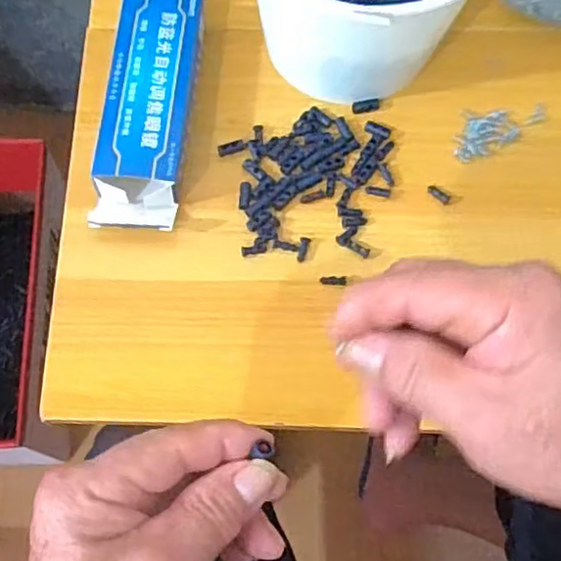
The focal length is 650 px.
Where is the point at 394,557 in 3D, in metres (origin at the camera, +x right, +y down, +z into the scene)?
(0.145, 0.356, 0.838)

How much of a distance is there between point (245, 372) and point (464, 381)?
19.8 centimetres

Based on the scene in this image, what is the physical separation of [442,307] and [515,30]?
363 millimetres

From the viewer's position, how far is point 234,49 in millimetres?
502

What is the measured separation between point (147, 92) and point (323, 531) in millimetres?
640

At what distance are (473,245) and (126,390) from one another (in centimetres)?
24.6

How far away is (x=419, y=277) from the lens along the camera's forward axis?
242mm

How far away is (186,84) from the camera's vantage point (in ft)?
1.473

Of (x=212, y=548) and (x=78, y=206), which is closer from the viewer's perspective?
(x=212, y=548)

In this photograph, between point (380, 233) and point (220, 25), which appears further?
point (220, 25)

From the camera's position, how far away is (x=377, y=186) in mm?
453

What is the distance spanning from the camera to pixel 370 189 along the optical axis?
453 mm

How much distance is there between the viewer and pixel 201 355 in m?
0.412

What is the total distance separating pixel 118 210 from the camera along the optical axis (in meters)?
0.429

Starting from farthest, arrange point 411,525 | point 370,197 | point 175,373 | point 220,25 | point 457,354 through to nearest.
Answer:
point 411,525
point 220,25
point 370,197
point 175,373
point 457,354

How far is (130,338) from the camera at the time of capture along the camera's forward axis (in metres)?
0.412

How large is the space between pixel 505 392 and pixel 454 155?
271mm

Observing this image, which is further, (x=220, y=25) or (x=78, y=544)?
(x=220, y=25)

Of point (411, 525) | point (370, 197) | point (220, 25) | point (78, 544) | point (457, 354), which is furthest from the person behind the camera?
point (411, 525)

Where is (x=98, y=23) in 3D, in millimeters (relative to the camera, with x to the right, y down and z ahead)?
(-138, -194, 496)

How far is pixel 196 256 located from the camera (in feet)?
1.427

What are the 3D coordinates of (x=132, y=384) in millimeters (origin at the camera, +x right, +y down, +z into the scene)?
(-94, 66, 407)

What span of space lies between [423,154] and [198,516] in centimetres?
31.5
